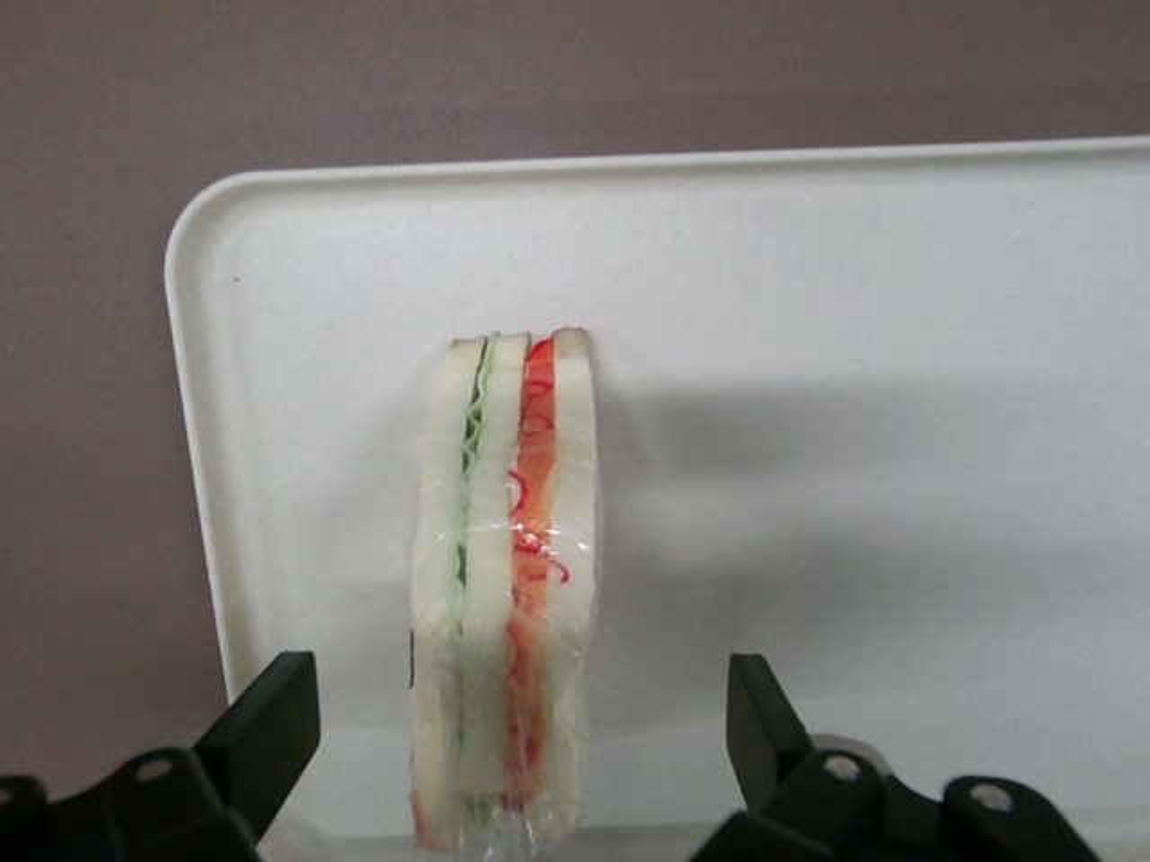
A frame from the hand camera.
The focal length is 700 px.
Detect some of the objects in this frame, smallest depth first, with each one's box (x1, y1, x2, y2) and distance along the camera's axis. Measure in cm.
wrapped sandwich: [411, 329, 597, 860]; 17.4 cm
white tray: [165, 140, 1150, 862]; 24.1 cm

